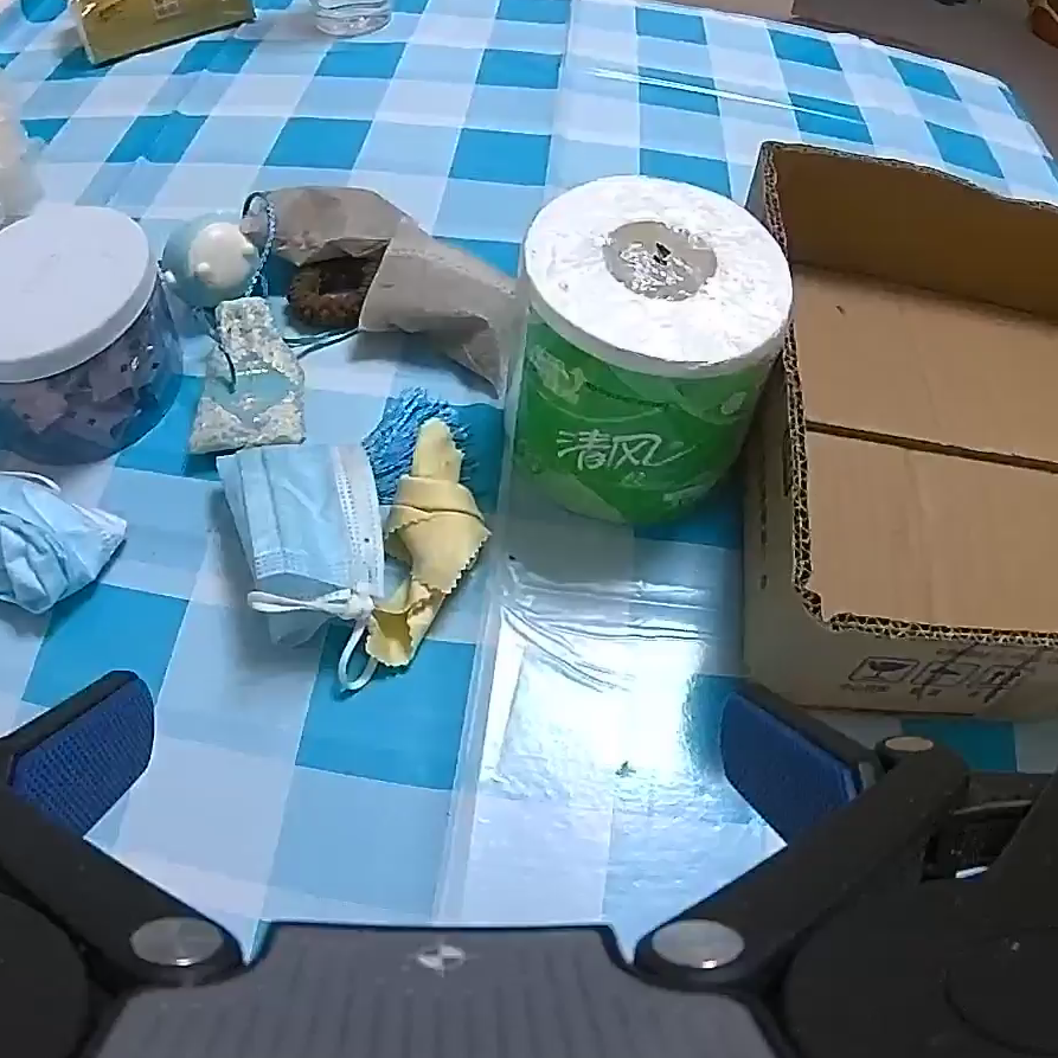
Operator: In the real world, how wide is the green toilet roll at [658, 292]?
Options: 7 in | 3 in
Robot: 3 in
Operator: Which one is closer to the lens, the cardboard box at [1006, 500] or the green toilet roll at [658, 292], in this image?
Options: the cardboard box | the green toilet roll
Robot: the green toilet roll
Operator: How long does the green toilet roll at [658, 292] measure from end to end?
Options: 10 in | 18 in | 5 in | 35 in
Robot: 5 in
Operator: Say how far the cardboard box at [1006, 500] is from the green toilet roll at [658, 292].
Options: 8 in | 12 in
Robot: 8 in
